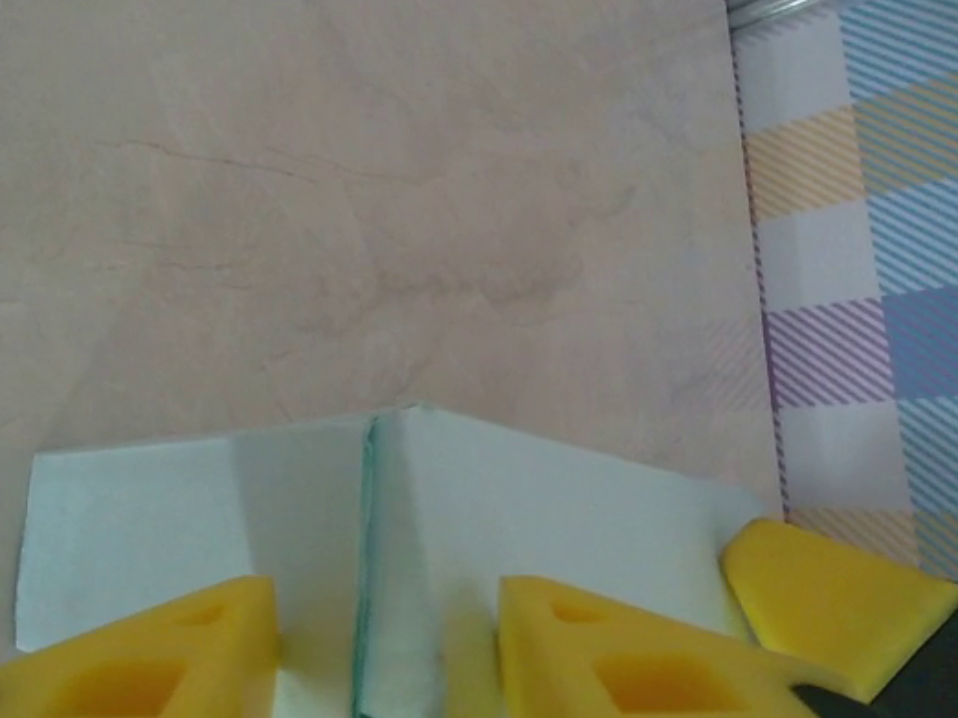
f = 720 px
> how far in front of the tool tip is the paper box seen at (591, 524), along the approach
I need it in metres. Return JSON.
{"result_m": 0.033}
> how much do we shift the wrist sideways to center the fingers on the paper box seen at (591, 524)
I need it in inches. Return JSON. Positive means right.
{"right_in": 1.5}
